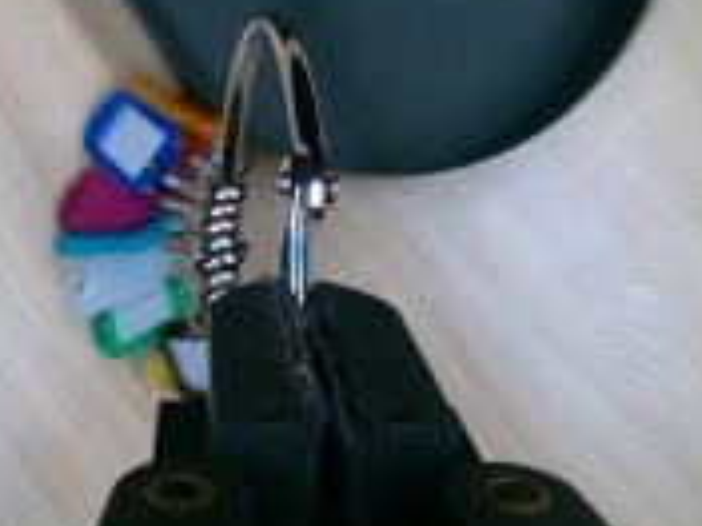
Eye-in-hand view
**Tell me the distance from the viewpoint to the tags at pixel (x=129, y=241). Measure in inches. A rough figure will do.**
10 in

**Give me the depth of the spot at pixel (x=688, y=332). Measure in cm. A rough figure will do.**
31 cm

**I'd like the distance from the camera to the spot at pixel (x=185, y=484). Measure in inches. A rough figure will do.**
3 in

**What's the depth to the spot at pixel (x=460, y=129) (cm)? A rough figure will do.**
28 cm

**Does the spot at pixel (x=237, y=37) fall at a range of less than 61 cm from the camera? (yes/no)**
yes

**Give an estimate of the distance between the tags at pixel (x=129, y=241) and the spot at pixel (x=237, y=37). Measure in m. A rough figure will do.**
0.07 m

